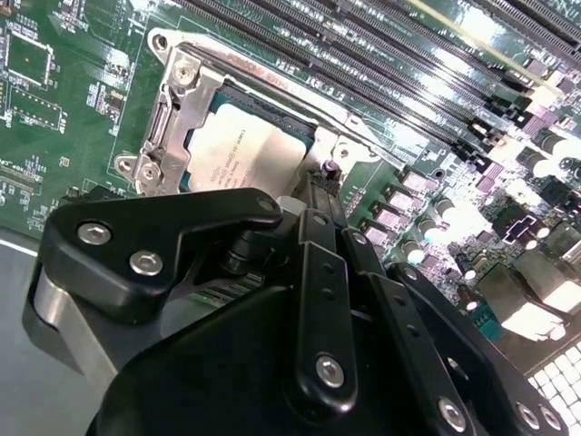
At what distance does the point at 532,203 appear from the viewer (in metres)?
0.164

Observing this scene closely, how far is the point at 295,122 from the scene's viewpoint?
0.474 feet

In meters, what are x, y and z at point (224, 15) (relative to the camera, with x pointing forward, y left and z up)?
(0.126, 0.023, 0.070)

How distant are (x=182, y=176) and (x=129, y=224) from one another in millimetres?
77

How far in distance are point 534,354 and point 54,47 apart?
0.249 meters

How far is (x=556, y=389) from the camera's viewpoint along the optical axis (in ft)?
0.519

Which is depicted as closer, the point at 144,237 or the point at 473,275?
the point at 144,237

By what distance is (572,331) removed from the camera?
0.161m

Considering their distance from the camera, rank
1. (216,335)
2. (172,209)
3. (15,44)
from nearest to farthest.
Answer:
(216,335)
(172,209)
(15,44)

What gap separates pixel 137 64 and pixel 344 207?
10.5 centimetres

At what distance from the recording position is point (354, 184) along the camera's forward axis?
16.2cm

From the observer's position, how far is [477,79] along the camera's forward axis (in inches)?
5.35

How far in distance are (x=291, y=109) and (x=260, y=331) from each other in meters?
0.094

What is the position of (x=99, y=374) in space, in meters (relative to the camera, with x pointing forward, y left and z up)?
(0.067, 0.036, -0.030)

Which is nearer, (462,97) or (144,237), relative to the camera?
(144,237)

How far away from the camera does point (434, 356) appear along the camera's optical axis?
0.081m

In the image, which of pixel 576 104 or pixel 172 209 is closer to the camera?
pixel 172 209

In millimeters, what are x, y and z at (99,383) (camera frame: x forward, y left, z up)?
(68, 36, -32)

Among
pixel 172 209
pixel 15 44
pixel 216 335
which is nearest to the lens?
pixel 216 335

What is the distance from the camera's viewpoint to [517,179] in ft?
0.519

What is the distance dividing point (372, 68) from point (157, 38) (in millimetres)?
81

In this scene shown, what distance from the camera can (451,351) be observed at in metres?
0.101

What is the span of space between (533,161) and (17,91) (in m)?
0.214
